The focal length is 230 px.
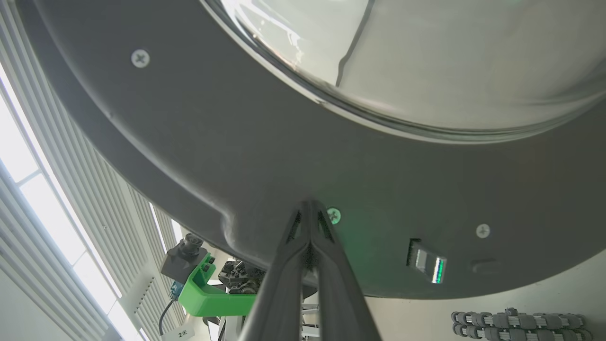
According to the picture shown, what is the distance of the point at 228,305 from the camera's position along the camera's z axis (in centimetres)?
21.9
